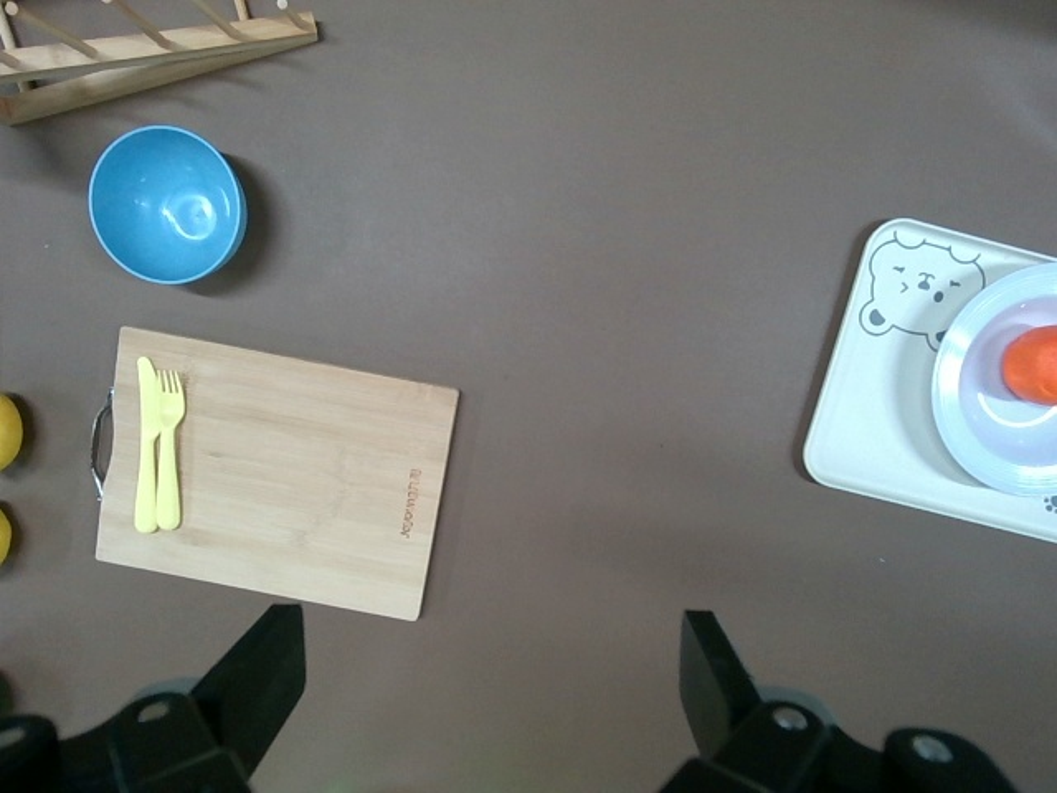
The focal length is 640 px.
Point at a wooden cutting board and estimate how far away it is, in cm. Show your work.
Location: (314, 463)
Opposite edges: (112, 444), (437, 505)
Apparent size = sqrt((437 - 112)**2 + (505 - 444)**2) = 331 px
True size ~ 32.4 cm
Distance from the camera = focal length * true size / apparent size = 640 * 32.4 / 331 = 62.6 cm
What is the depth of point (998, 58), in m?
0.593
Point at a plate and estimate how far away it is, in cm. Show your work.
Location: (1000, 436)
Opposite edges: (994, 283), (994, 488)
Apparent size = 488 - 283 = 205 px
True size ~ 20.1 cm
Distance from the camera = focal length * true size / apparent size = 640 * 20.1 / 205 = 62.8 cm
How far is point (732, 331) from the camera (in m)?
0.622
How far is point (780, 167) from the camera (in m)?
0.604
